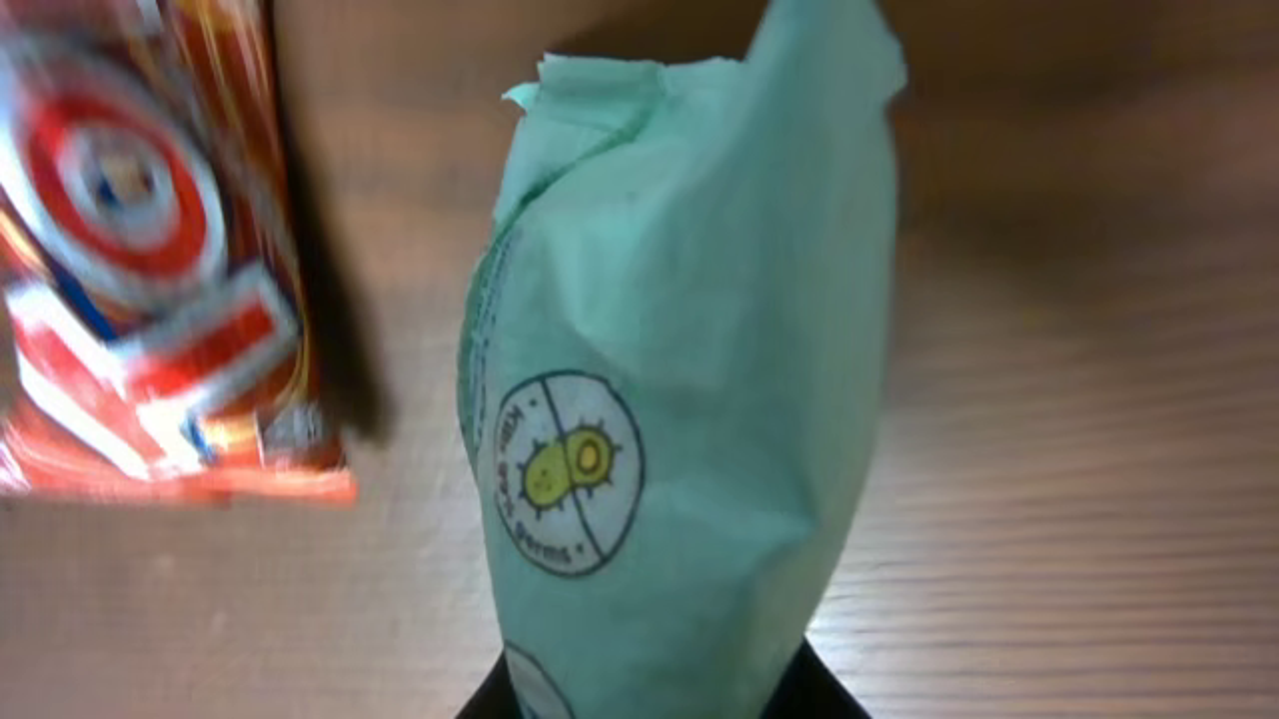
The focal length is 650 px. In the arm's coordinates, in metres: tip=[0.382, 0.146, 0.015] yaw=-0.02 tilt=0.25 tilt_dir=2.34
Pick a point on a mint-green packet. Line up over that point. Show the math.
Mint-green packet: at (672, 360)
Going straight down, the gripper lands at: (657, 516)
Gap right in the picture ≈ 0.008 m
Gap up in the picture ≈ 0.042 m
Picture right, in the arm's axes = (cos(yaw), sin(yaw)) = (cos(-0.02), sin(-0.02)) = (1.000, -0.020)
Picture up, in the arm's axes = (-sin(yaw), cos(yaw)) = (0.020, 1.000)
Move = gap right × picture right + gap up × picture up = 0.008 × (1.000, -0.020) + 0.042 × (0.020, 1.000) = (0.009, 0.042) m
Target = tip + move = (0.382, 0.146) + (0.009, 0.042) = (0.391, 0.188) m
Distance to move = √(0.009² + 0.042²) = 0.043 m
Lined up already (within 0.02 m)? 0.043 ≥ 0.02, so no
